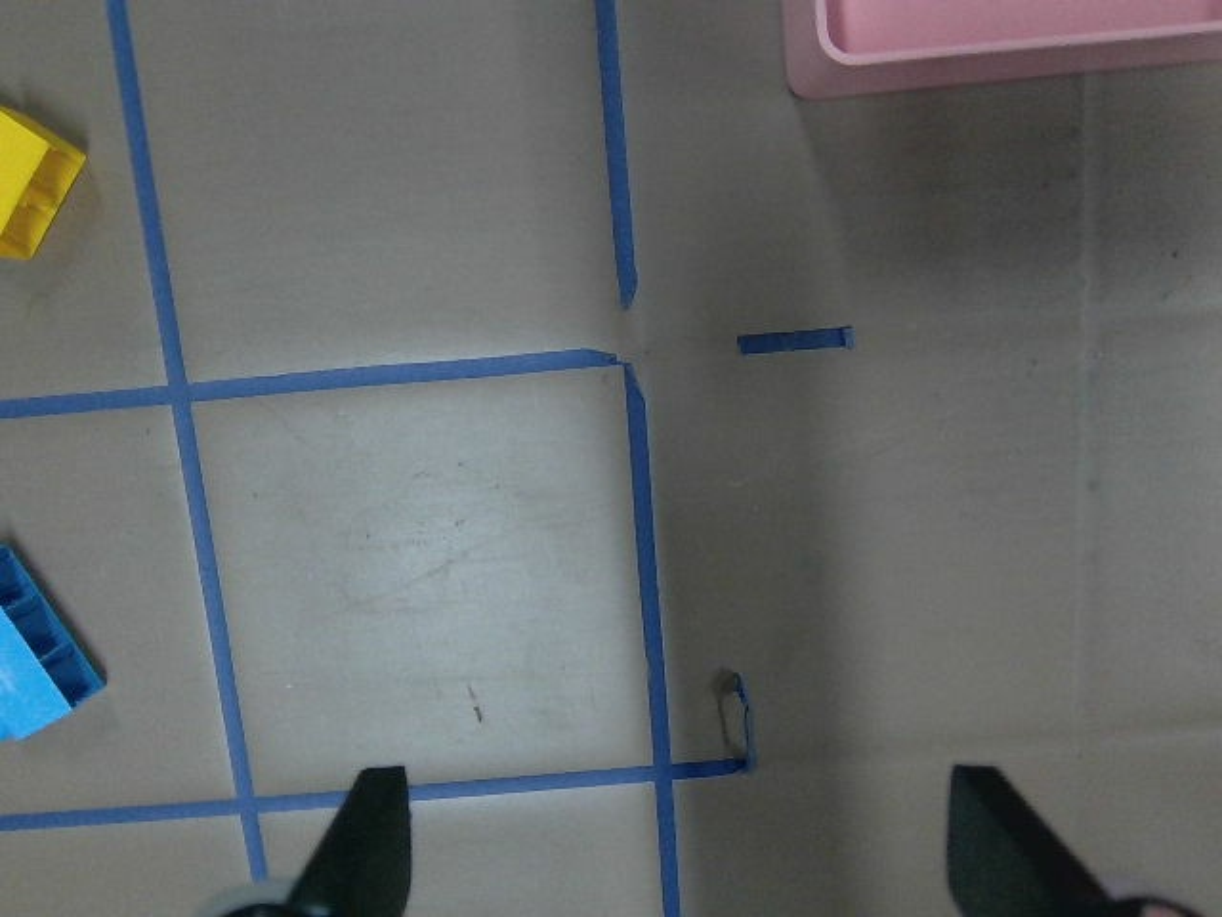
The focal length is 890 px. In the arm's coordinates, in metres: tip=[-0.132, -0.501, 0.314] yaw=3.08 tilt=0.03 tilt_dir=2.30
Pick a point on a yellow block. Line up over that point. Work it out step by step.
Yellow block: pixel (41, 163)
Spot straight below the gripper: (632, 491)
Offset right in the image ≈ -0.280 m
Offset up in the image ≈ 0.170 m
Image right, in the arm's axes = (cos(yaw), sin(yaw)) = (cos(3.08), sin(3.08)) = (-0.998, 0.062)
Image up, in the arm's axes = (-sin(yaw), cos(yaw)) = (-0.062, -0.998)
Move = offset right × image right + offset up × image up = -0.280 × (-0.998, 0.062) + 0.170 × (-0.062, -0.998) = (0.269, -0.187) m
New position = tip + move = (-0.132, -0.501) + (0.269, -0.187) = (0.137, -0.688) m
Distance to move = √(0.269² + (-0.187)²) = 0.328 m
Lined up already (within 0.02 m)? 0.328 ≥ 0.02, so no
